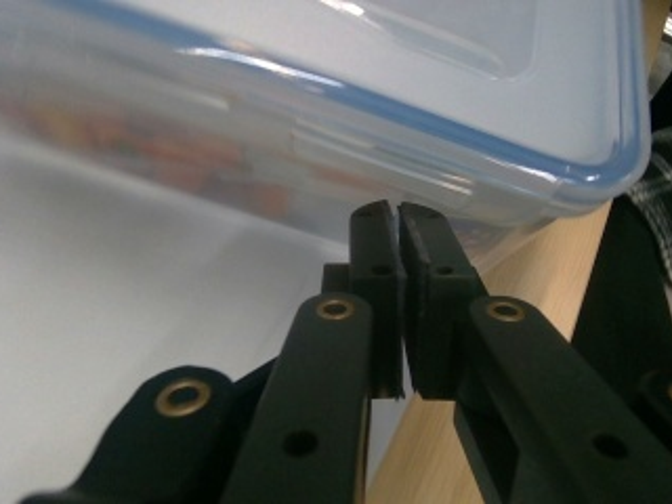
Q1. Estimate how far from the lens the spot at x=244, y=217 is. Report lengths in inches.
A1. Estimated at 8.0 inches.

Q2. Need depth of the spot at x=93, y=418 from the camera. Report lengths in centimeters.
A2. 16.9 centimeters.

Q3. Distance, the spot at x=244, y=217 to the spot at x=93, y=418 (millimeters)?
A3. Roughly 96 millimeters in a straight line.

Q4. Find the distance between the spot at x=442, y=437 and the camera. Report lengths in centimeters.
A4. Roughly 14.5 centimeters from the viewpoint.

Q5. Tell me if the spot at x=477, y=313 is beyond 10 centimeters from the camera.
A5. No

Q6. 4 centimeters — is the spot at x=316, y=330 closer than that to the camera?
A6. No

